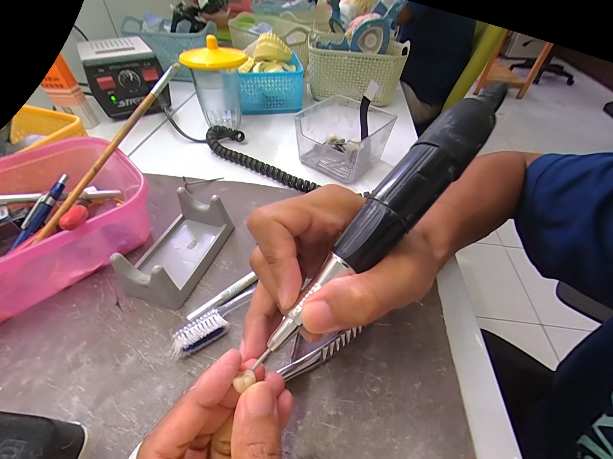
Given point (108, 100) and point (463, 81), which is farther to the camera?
point (463, 81)

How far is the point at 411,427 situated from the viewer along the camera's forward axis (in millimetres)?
171

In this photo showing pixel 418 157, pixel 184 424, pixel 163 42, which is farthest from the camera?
pixel 163 42

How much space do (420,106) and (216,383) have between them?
1.297 meters

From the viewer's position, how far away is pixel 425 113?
1.190m

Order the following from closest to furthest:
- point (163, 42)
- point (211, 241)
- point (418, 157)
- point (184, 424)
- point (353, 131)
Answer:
1. point (184, 424)
2. point (418, 157)
3. point (211, 241)
4. point (353, 131)
5. point (163, 42)

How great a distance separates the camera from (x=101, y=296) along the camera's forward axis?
225 mm

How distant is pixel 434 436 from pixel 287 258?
0.146 m

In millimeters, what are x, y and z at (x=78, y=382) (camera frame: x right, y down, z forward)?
(-149, 100, 182)

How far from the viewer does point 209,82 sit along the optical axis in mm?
434

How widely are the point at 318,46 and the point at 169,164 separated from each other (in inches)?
11.70

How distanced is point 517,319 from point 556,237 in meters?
1.000

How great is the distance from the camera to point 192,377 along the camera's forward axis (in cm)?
18.6

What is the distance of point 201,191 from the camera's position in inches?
12.53

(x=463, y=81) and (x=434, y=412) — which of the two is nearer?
(x=434, y=412)

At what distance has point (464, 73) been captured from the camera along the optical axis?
3.366ft

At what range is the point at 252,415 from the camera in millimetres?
118

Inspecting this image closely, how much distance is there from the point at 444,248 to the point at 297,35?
0.538 metres

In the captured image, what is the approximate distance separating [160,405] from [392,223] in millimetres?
179

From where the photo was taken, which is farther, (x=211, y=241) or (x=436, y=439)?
(x=211, y=241)

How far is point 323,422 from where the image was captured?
0.171 meters

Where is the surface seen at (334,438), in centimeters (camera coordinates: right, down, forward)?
(1.7, 12.5, 16.6)

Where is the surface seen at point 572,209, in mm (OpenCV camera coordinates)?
(242, -19, 253)
